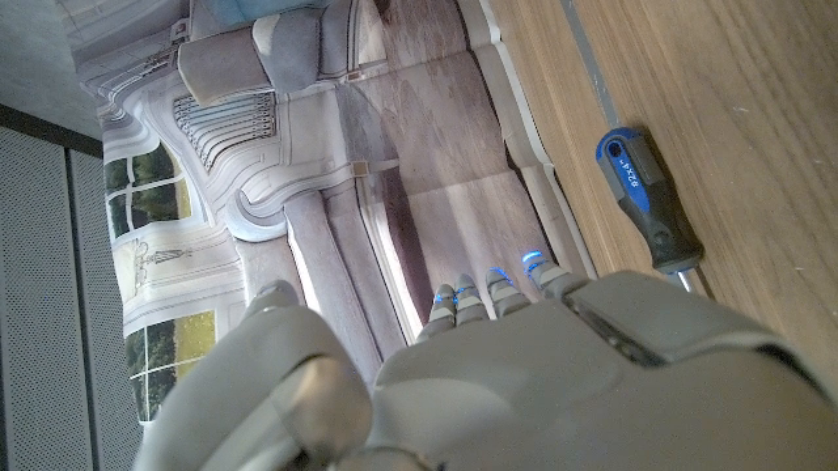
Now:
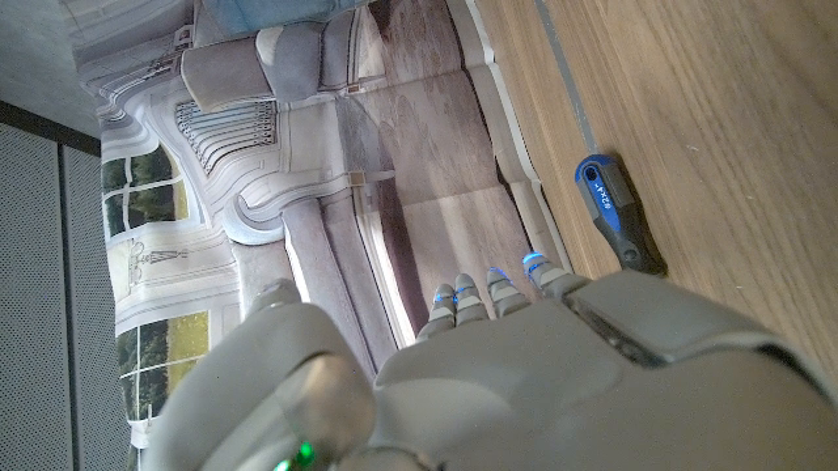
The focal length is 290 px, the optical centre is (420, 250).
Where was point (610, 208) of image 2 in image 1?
[638, 186]
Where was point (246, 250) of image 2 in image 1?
[250, 247]
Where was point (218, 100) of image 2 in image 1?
[215, 93]
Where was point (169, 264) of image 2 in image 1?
[173, 264]
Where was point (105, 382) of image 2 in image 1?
[120, 382]
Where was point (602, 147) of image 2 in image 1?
[626, 120]
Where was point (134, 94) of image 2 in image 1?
[132, 92]
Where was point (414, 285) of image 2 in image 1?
[422, 278]
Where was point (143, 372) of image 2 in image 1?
[151, 372]
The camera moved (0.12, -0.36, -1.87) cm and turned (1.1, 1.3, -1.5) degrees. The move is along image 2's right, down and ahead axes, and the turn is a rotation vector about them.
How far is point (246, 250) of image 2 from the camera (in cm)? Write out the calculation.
Same point in image 1: (250, 247)
Lens distortion: small
With the camera's turn undone = (250, 247) rotated by (-1.1, -1.3, 1.5) degrees = (241, 248)
Shift in x = 241 − 246 = -5 px, too small to triangulate
Depth ≈ 53.8 cm
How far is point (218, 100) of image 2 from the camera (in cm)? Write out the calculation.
Same point in image 1: (215, 93)
Lens distortion: small, but non-square pixels can throw off triangulation
Depth ≈ 53.1 cm
